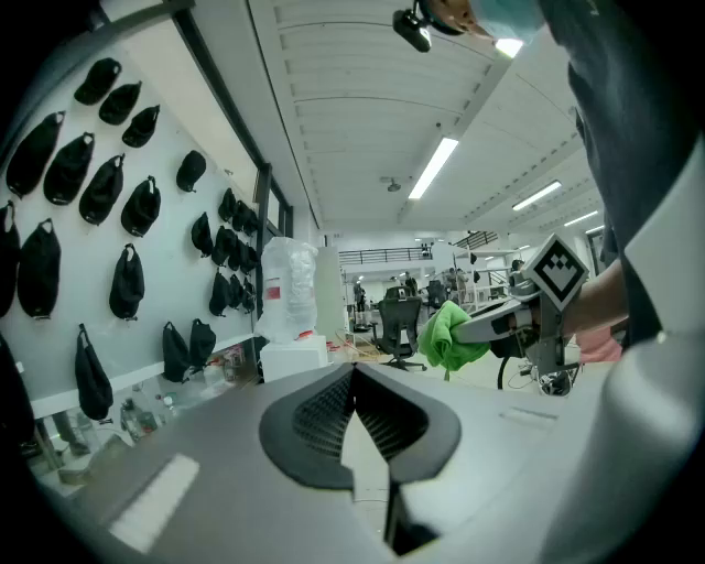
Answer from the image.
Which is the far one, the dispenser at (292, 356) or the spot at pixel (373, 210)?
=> The spot at pixel (373, 210)
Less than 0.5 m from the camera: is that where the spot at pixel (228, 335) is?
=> No
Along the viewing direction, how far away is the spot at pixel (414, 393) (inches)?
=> 2.6 in
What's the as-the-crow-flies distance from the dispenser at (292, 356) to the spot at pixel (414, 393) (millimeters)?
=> 711 mm
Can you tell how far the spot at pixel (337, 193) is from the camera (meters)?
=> 2.837 m
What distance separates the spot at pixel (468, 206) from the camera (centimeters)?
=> 333.6 cm
